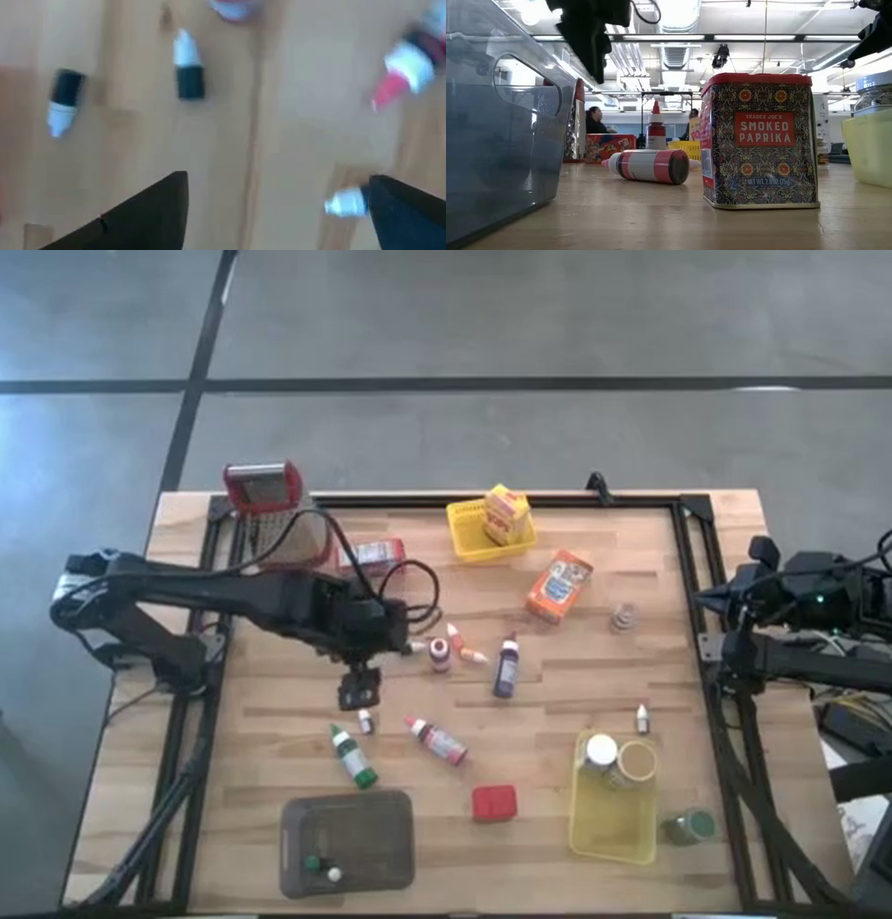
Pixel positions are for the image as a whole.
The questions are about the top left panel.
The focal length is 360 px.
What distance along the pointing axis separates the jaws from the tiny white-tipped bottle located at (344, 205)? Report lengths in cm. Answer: 11.5cm.
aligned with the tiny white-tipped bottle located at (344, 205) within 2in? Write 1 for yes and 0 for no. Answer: 0
